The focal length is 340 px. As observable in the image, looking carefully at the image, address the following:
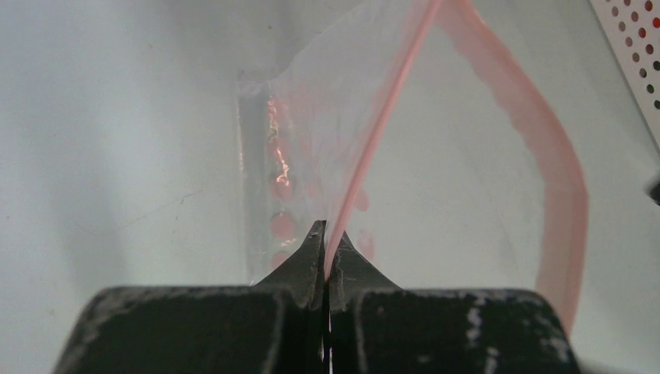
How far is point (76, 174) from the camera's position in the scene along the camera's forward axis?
1.280ft

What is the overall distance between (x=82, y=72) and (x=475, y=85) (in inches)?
17.54

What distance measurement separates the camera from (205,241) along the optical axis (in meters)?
0.362

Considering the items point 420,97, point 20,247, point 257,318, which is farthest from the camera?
point 20,247

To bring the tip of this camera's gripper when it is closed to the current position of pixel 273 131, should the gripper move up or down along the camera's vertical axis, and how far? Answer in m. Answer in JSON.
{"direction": "up", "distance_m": 0.079}

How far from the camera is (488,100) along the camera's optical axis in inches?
12.86

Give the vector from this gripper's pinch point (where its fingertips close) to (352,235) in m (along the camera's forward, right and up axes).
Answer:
(0.190, 0.022, -0.030)

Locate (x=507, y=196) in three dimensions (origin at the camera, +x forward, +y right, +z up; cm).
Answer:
(32.0, 16.8, -0.9)

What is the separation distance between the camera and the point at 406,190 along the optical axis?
1.096 feet

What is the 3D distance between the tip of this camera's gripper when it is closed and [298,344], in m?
0.102

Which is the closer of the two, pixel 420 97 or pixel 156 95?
pixel 420 97

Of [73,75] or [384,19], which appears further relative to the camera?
[73,75]

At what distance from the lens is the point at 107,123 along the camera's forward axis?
1.271 ft

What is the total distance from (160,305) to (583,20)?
1.373 feet

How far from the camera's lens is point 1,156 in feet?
1.336

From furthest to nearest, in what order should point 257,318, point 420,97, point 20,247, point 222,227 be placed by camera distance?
point 20,247, point 222,227, point 420,97, point 257,318

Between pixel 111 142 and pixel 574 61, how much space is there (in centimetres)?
49.7

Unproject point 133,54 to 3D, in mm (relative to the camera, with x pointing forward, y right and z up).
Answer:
(387, -232, 155)

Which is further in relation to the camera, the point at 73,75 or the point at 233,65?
the point at 73,75

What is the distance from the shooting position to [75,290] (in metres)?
0.382

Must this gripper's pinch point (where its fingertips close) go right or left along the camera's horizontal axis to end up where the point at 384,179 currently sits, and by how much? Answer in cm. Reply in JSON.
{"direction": "right", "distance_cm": 5.4}

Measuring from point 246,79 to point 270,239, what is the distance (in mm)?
175

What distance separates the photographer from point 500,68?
326mm

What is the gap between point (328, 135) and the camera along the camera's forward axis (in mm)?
349

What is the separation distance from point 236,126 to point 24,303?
1.084 ft

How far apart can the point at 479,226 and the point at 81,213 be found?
17.31 inches

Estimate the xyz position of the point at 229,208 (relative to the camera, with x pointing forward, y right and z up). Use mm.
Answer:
(360, -110, -23)
